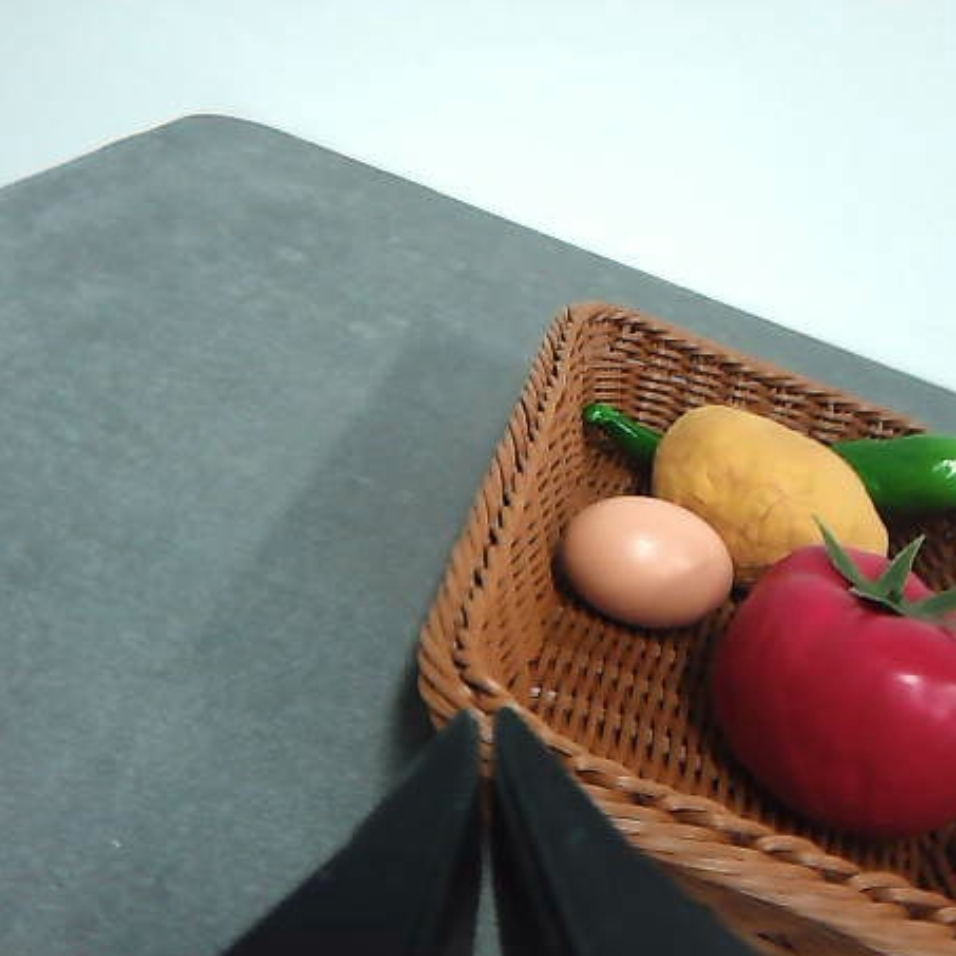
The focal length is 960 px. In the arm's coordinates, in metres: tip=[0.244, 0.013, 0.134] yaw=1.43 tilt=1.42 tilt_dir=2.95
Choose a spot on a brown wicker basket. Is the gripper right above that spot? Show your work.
Brown wicker basket: pixel (524, 496)
Spot straight below the gripper: below the picture
Gap right in the picture ≈ 0.026 m
Gap up in the picture ≈ 0.158 m
Picture right, in the arm's axes = (cos(yaw), sin(yaw)) = (cos(1.43), sin(1.43)) = (0.140, 0.990)
Picture up, in the arm's axes = (-sin(yaw), cos(yaw)) = (-0.990, 0.140)
Move = gap right × picture right + gap up × picture up = 0.026 × (0.140, 0.990) + 0.158 × (-0.990, 0.140) = (-0.153, 0.048) m
Target = tip + move = (0.244, 0.013) + (-0.153, 0.048) = (0.091, 0.061) m
Length of the move = √((-0.153)² + 0.048²) = 0.160 m
Lined up (within 0.02 m)? 0.160 ≥ 0.02, so no
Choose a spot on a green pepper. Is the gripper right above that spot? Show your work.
Green pepper: pixel (914, 471)
Spot straight below the gripper: below the picture
Gap right in the picture ≈ 0.193 m
Gap up in the picture ≈ 0.257 m
Picture right, in the arm's axes = (cos(yaw), sin(yaw)) = (cos(1.43), sin(1.43)) = (0.140, 0.990)
Picture up, in the arm's axes = (-sin(yaw), cos(yaw)) = (-0.990, 0.140)
Move = gap right × picture right + gap up × picture up = 0.193 × (0.140, 0.990) + 0.257 × (-0.990, 0.140) = (-0.227, 0.227) m
Target = tip + move = (0.244, 0.013) + (-0.227, 0.227) = (0.017, 0.240) m
Length of the move = √((-0.227)² + 0.227²) = 0.321 m
Lined up (within 0.02 m)? 0.321 ≥ 0.02, so no
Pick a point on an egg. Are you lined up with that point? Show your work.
Egg: pixel (648, 558)
Spot straight below the gripper: below the picture
Gap right in the picture ≈ 0.076 m
Gap up in the picture ≈ 0.172 m
Picture right, in the arm's axes = (cos(yaw), sin(yaw)) = (cos(1.43), sin(1.43)) = (0.140, 0.990)
Picture up, in the arm's axes = (-sin(yaw), cos(yaw)) = (-0.990, 0.140)
Move = gap right × picture right + gap up × picture up = 0.076 × (0.140, 0.990) + 0.172 × (-0.990, 0.140) = (-0.160, 0.099) m
Target = tip + move = (0.244, 0.013) + (-0.160, 0.099) = (0.084, 0.112) m
Length of the move = √((-0.160)² + 0.099²) = 0.188 m
Lined up (within 0.02 m)? 0.188 ≥ 0.02, so no
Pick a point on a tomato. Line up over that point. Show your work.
Tomato: pixel (862, 695)
Spot straight below the gripper: below the picture
Gap right in the picture ≈ 0.115 m
Gap up in the picture ≈ 0.099 m
Picture right, in the arm's axes = (cos(yaw), sin(yaw)) = (cos(1.43), sin(1.43)) = (0.140, 0.990)
Picture up, in the arm's axes = (-sin(yaw), cos(yaw)) = (-0.990, 0.140)
Move = gap right × picture right + gap up × picture up = 0.115 × (0.140, 0.990) + 0.099 × (-0.990, 0.140) = (-0.082, 0.128) m
Target = tip + move = (0.244, 0.013) + (-0.082, 0.128) = (0.162, 0.141) m
Length of the move = √((-0.082)² + 0.128²) = 0.152 m
Lined up to begin with (within 0.02 m)? 0.152 ≥ 0.02, so no
